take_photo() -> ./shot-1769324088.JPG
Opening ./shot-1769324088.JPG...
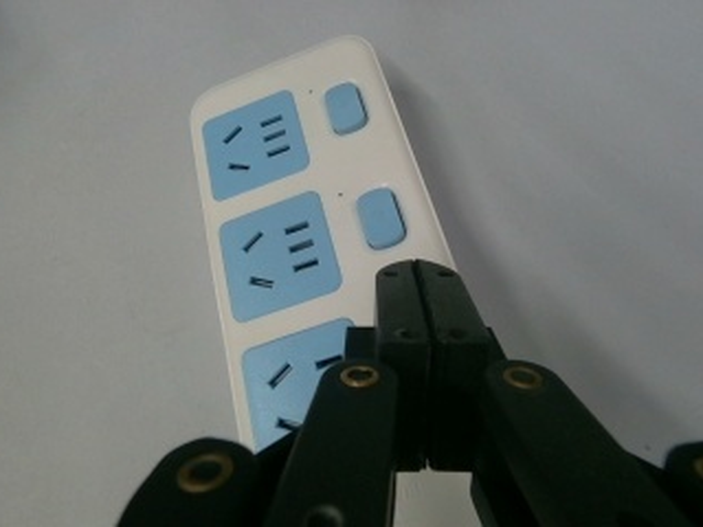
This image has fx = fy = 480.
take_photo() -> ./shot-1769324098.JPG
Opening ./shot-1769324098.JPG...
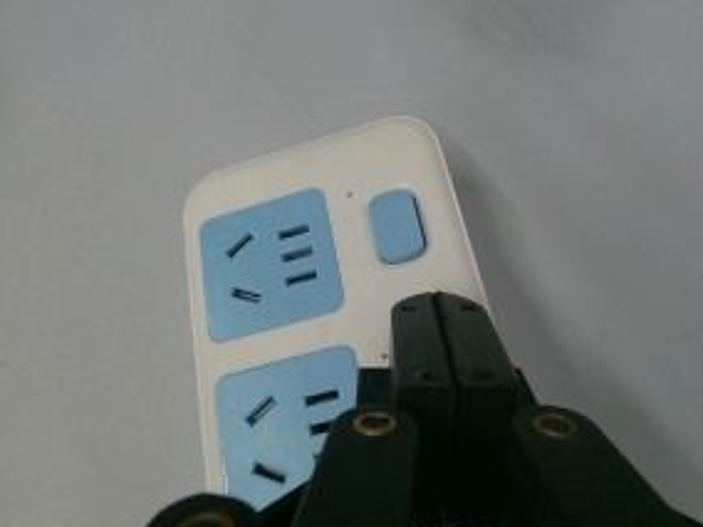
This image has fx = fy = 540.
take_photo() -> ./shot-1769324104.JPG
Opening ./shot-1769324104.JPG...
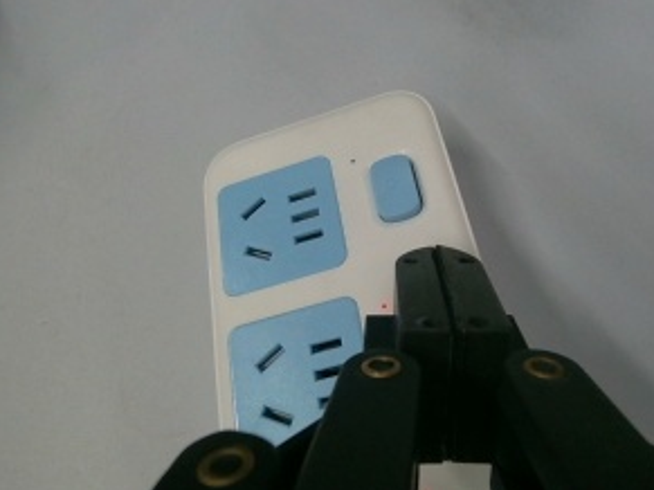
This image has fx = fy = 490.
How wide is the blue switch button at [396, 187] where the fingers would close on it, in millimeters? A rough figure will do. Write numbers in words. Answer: Eleven millimetres.
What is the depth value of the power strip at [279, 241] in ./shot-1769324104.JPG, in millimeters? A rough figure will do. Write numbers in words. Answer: One hundred twenty-eight millimetres.
